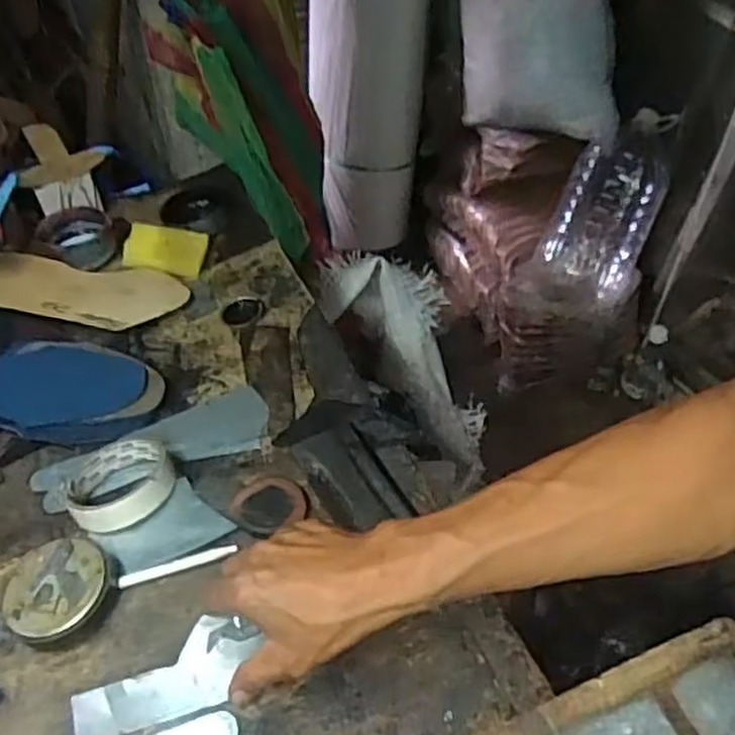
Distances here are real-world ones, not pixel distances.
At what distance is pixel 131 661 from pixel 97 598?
0.164 feet

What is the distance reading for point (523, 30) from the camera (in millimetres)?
1591

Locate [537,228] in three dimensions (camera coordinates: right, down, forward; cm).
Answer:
(38.8, -31.7, 176.5)

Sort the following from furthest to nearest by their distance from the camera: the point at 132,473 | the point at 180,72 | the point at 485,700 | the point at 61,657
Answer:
1. the point at 180,72
2. the point at 132,473
3. the point at 61,657
4. the point at 485,700

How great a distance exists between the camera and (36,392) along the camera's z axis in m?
0.691

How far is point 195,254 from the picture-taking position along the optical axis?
0.838 metres

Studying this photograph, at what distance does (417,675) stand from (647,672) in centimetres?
13.9

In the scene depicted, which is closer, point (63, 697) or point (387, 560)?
point (387, 560)

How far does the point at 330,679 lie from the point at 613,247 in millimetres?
1338

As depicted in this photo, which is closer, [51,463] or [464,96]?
[51,463]

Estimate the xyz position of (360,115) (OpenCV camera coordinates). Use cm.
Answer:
(-1.7, -63.8, 195.8)

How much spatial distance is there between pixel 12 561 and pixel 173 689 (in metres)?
0.176

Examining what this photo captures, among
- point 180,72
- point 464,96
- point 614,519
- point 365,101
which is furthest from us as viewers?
point 365,101

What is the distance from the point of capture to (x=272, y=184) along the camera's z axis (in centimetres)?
84.4

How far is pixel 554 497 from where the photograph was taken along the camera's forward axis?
41.8 cm

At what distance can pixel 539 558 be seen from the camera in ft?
1.378

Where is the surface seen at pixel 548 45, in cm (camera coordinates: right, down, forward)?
(36.6, -64.9, 156.1)

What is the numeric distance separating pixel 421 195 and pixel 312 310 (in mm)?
1397

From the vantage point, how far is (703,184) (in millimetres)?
1572

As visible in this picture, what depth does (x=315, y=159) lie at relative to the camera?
959mm

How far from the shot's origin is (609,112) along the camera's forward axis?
1649 mm

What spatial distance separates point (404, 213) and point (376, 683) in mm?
1719

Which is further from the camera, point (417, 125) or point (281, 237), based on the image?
point (417, 125)
